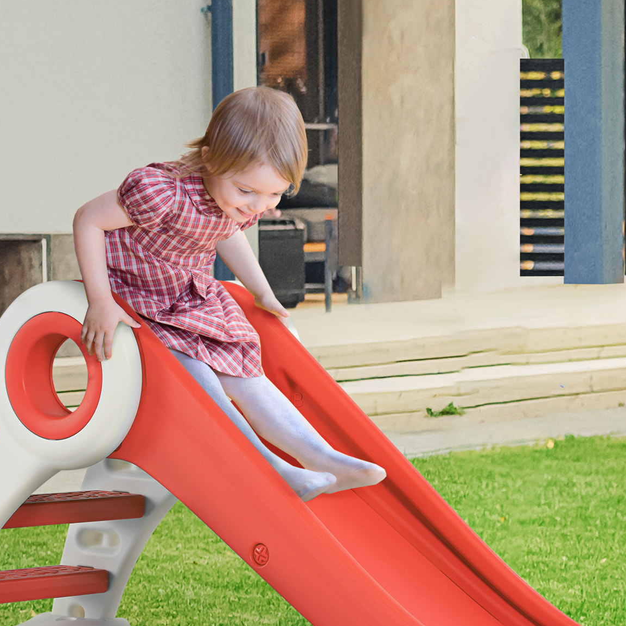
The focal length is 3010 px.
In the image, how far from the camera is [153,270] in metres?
6.86

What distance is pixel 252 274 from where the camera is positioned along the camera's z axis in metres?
7.34

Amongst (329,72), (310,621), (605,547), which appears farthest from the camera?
(329,72)

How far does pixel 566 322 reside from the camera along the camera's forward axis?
18.5m

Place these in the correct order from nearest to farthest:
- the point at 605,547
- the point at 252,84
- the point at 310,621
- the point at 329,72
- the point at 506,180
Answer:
the point at 310,621 < the point at 605,547 < the point at 252,84 < the point at 329,72 < the point at 506,180

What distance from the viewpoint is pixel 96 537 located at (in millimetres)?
7834

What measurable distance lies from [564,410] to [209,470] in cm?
1038

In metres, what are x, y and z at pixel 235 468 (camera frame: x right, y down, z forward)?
(-0.16, 0.33, 6.36)

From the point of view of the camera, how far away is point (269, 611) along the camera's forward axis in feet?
28.2

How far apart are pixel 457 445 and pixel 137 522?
6.70 m

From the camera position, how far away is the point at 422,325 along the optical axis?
18.0 metres

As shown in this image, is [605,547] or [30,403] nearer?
[30,403]

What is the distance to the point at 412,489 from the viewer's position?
23.2ft

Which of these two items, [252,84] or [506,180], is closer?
[252,84]

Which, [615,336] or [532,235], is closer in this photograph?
[615,336]

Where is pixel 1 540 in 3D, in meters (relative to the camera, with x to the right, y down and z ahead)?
(-1.07, 0.78, 10.34)

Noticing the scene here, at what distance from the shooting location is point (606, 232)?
24.6 meters

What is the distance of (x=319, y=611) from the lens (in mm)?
6254

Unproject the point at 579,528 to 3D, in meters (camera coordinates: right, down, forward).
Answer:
(0.96, 0.77, 10.79)

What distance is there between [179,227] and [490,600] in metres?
1.09

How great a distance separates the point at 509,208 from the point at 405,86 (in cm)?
434

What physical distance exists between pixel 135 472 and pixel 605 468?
19.1ft

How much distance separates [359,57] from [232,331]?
48.5 ft
